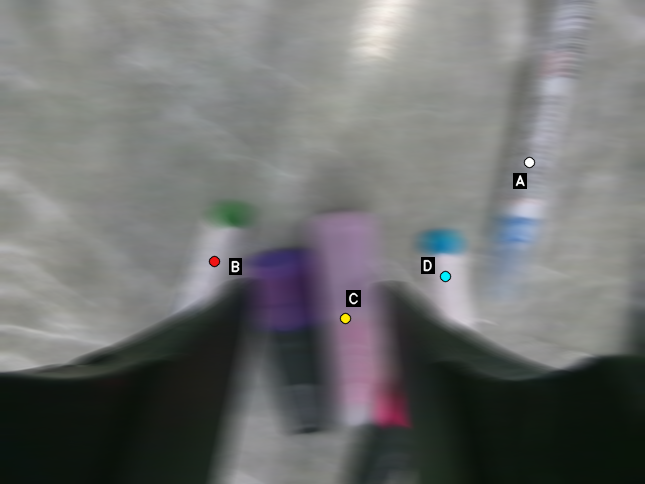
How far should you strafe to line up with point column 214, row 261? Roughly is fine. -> It's 42 mm to the left.
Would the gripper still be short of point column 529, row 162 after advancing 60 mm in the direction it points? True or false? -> false
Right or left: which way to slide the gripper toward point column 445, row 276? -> Right, I think.
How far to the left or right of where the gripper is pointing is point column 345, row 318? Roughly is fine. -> 12 mm to the right, approximately.
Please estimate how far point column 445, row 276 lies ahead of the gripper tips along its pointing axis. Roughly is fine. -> Around 16 mm forward.
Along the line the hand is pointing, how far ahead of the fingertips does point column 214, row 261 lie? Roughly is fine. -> 14 mm in the pointing direction.
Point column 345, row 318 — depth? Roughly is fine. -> It's about 168 mm away.
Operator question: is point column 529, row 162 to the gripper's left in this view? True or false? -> false
